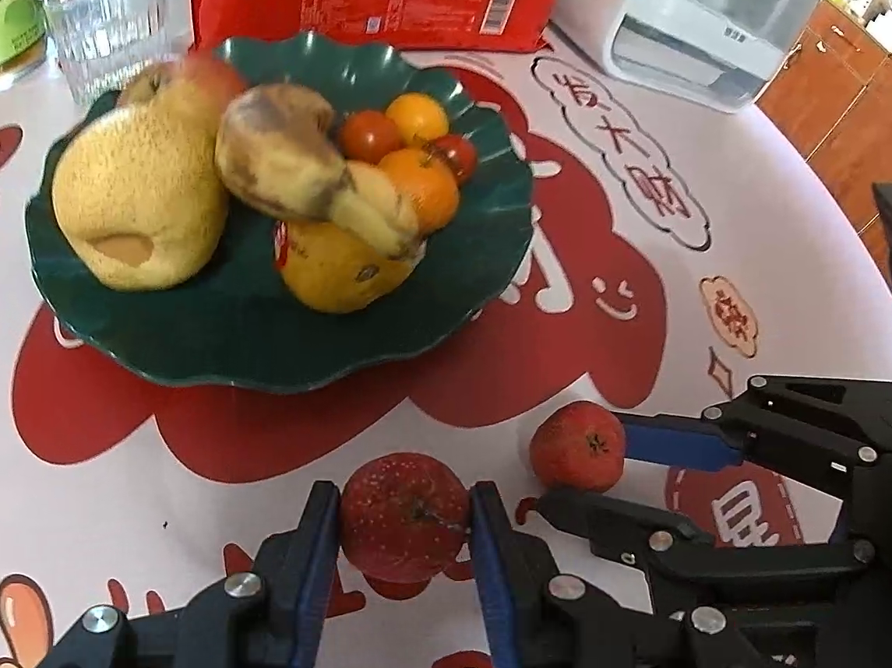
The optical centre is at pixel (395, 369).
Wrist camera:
Input: Give the 3D coordinates of the red apple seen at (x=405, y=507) relative to the camera origin, in inches, with the axis convention x right, y up, z backward.
Output: 0.1, -1.2, -4.1
